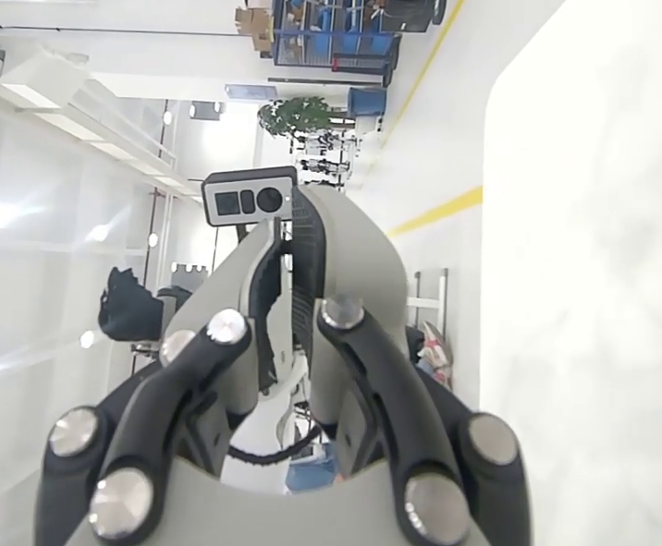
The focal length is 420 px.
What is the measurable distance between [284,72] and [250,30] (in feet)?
2.074

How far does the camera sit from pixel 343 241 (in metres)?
0.102

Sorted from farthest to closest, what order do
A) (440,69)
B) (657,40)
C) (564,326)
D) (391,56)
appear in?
1. (391,56)
2. (440,69)
3. (564,326)
4. (657,40)

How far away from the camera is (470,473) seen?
7.5 cm

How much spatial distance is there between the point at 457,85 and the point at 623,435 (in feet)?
9.387

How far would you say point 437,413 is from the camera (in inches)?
3.09

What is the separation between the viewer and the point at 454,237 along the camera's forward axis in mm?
2735

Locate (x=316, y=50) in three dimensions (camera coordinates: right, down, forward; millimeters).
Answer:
(-182, -2649, 4521)

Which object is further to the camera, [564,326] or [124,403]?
[564,326]

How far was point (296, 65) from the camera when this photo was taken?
15.296 ft

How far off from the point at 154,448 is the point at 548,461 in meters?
0.430

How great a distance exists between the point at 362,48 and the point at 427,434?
5149mm

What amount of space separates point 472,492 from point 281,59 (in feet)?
17.222

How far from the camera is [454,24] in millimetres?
2805

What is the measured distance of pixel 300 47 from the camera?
4475 millimetres

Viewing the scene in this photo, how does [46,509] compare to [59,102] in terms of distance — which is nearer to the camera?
[46,509]

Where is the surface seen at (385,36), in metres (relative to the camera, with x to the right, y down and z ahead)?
(0.590, -2.667, 4.343)

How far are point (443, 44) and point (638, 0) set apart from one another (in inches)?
127.43

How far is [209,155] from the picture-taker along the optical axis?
7134 mm

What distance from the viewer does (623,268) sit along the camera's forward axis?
1.074 feet

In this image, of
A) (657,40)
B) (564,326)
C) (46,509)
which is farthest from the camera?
(564,326)

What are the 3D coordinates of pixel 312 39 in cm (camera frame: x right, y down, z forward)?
(-23.0, -272.1, 440.1)

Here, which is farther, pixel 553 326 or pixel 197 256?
pixel 197 256
